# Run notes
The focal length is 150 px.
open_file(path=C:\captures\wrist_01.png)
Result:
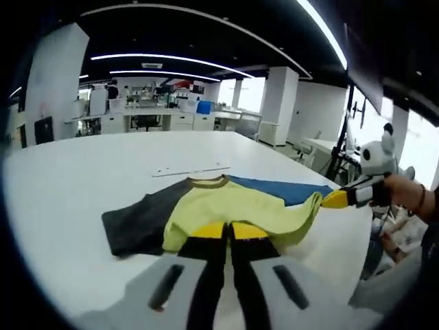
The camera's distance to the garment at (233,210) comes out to 0.33m.
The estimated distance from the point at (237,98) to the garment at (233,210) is 6.35m.
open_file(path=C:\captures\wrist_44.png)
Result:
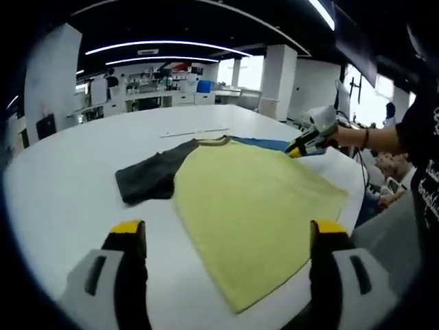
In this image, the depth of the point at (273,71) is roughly 3.84m.
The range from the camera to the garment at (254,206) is 0.25m.
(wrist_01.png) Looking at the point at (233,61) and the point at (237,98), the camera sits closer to the point at (233,61).
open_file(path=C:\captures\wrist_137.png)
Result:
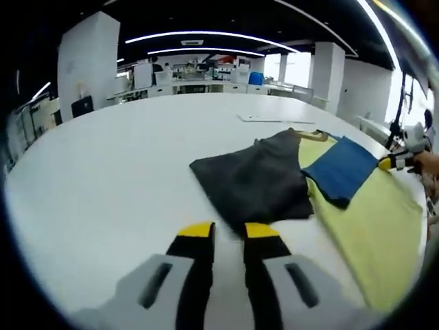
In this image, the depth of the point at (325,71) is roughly 2.89m.
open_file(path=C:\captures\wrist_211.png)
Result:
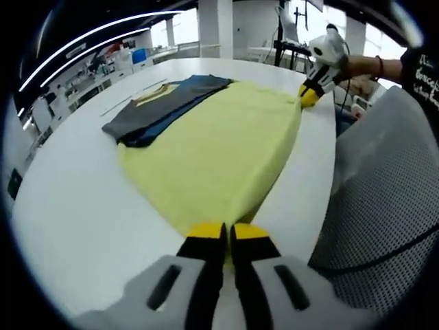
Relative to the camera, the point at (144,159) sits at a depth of 0.18m.
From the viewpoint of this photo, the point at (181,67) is 0.61m away.
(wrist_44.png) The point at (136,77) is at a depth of 4.37m.
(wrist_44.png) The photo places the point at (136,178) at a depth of 0.26m.
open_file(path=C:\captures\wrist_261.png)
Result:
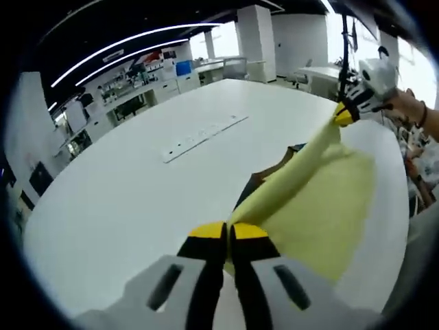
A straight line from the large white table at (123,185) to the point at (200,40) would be 7.33m long.
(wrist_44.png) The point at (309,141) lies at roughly 0.37m from the camera.
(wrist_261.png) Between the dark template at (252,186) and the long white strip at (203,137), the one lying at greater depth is the long white strip.
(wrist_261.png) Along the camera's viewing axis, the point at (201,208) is 0.23m out.
